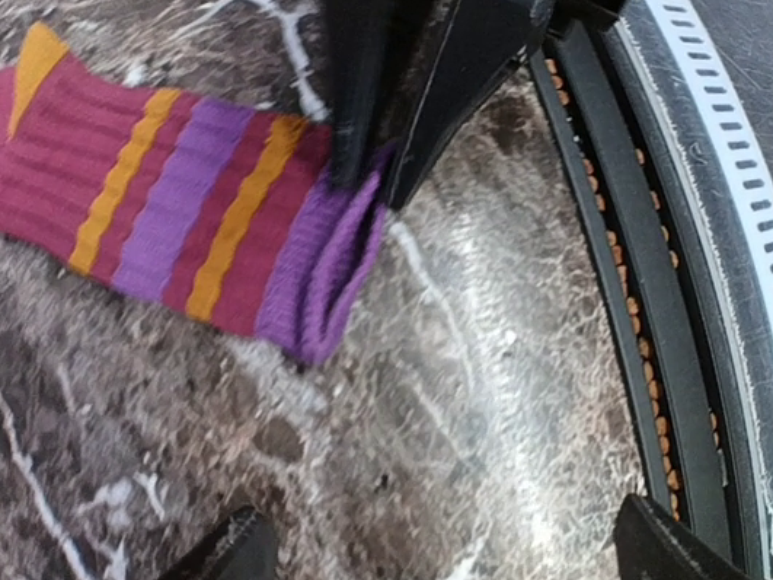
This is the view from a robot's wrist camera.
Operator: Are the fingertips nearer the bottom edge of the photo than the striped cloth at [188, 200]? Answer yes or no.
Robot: Yes.
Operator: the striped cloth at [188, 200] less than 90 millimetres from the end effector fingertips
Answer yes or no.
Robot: No.
